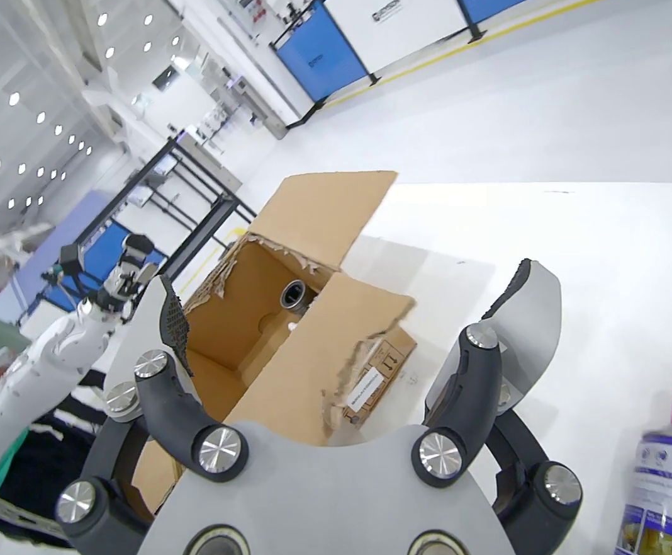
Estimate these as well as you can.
Looking at this photo, what's the depth of pixel (x=371, y=2)?
[A] 2.56 meters [B] 4.17 meters
[A] 2.56 meters
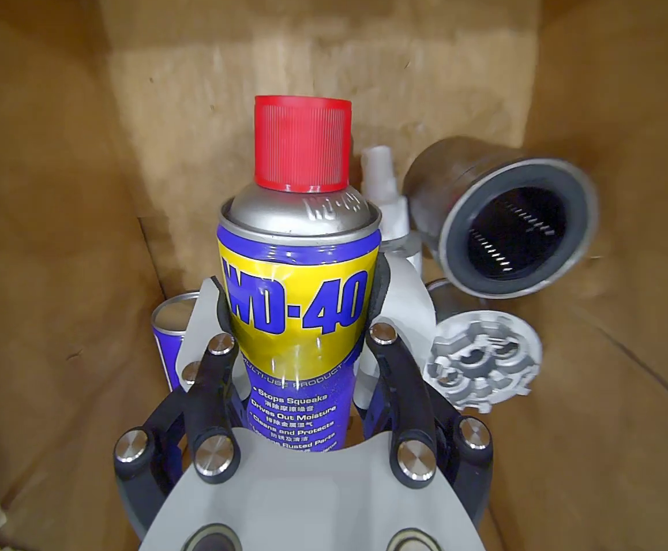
Looking at this photo, what's the depth of the white spray bottle at (x=384, y=198)?
[A] 0.05 meters [B] 0.14 meters [C] 0.09 meters [D] 0.03 meters
[B] 0.14 meters
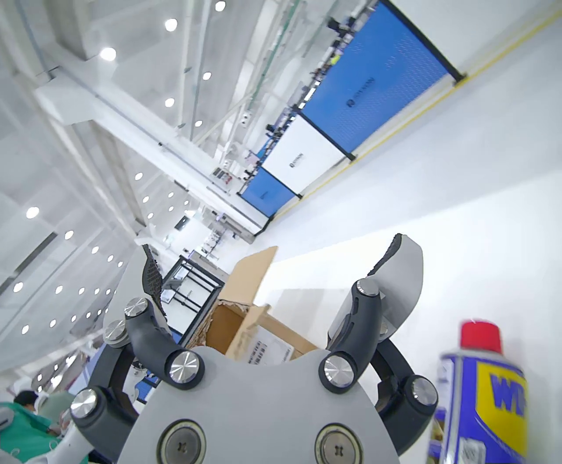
Looking at this photo, what's the depth of pixel (x=377, y=190)?
[A] 1.90 meters [B] 0.98 meters
[A] 1.90 meters
